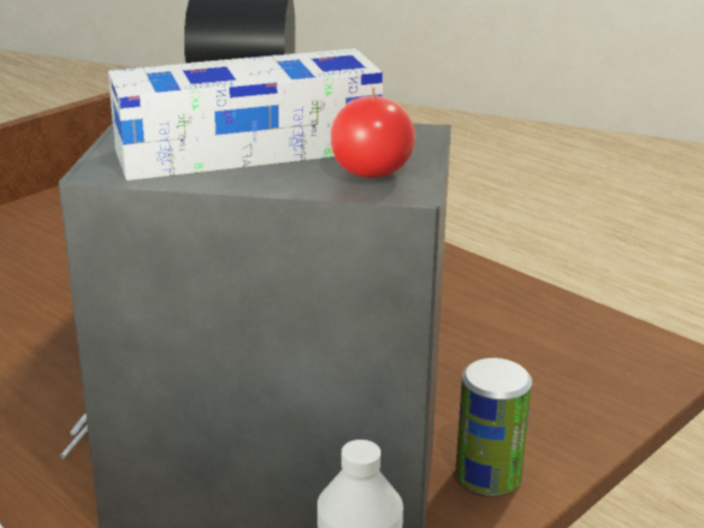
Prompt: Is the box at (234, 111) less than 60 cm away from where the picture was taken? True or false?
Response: false

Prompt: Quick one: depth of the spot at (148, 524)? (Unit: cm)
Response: about 102.0 cm

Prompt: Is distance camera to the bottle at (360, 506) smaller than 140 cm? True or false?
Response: true

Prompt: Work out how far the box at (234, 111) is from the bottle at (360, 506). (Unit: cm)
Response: about 32.6 cm

